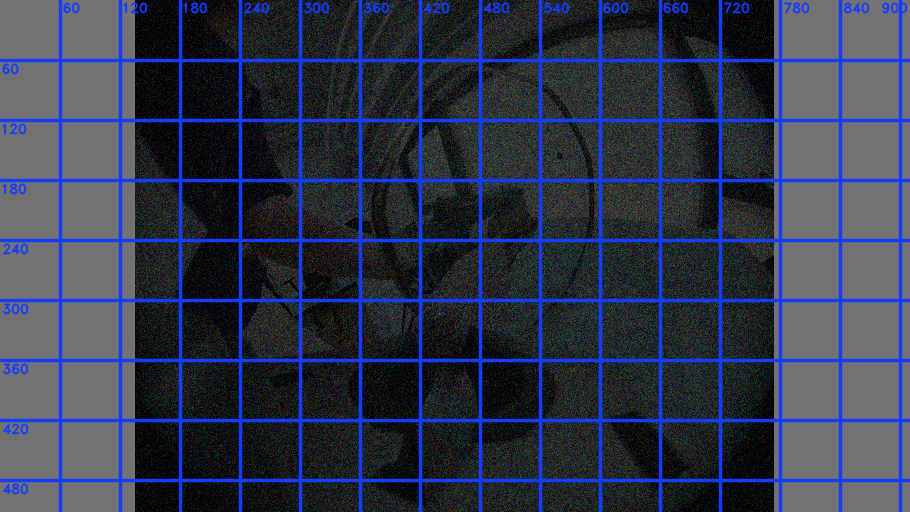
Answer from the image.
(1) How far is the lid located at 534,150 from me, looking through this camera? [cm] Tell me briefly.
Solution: About 78.6 cm.
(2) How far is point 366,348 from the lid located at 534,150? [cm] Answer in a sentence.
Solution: The distance is about 116.9 cm.
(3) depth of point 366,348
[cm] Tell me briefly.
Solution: Maybe 6.5 cm.
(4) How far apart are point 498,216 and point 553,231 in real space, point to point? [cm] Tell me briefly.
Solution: Estimated: 43.7 cm.
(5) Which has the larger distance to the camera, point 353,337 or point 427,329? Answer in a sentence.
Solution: Point 353,337 is further.
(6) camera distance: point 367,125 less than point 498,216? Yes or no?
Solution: No.
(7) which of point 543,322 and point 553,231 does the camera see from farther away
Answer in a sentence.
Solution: Point 553,231, it's more distant.
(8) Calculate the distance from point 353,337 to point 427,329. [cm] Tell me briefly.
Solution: Around 182.0 cm, point to point.
